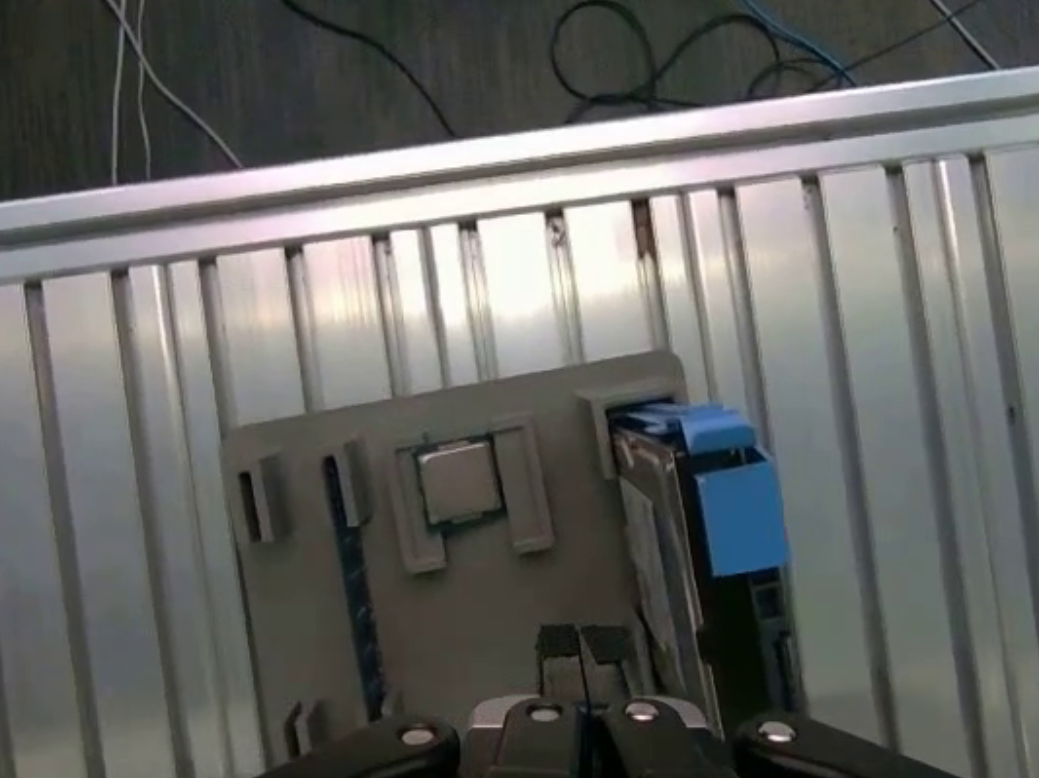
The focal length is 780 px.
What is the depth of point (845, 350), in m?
0.358
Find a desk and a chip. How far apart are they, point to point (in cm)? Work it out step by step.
Desk: at (885, 377), depth ≈ 35.8 cm
Chip: at (459, 482), depth ≈ 33.4 cm
Gap in the image plane ≈ 20.1 cm
Depth gap = 35.8 - 33.4 = 2.4 cm
Total distance = √(gap in the image plane² + depth gap²) = √(20.1² + 2.4²) = 20.2 cm
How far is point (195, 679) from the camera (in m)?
0.347
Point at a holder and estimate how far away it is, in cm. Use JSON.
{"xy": [478, 628], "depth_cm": 34.1}
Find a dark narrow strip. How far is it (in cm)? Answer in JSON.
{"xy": [355, 570], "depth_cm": 32.9}
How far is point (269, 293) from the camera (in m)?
0.353
